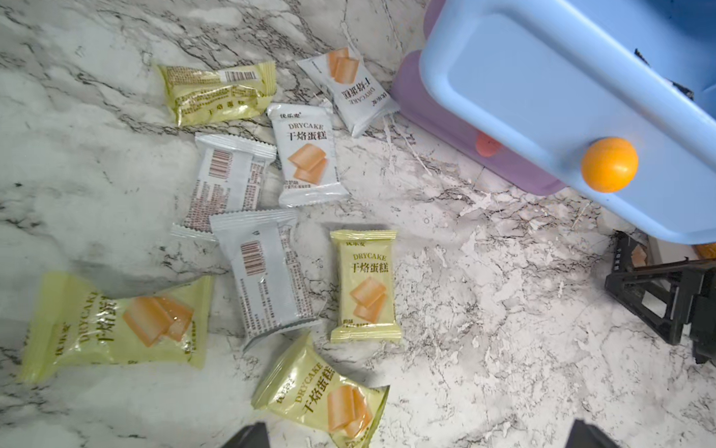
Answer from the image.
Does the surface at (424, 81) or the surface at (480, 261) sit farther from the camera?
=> the surface at (480, 261)
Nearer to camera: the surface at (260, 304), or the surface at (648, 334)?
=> the surface at (260, 304)
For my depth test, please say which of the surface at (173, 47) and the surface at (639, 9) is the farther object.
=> the surface at (173, 47)
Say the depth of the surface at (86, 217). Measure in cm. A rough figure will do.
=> around 24 centimeters
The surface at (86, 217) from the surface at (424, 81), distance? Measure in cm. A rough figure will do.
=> around 22 centimeters
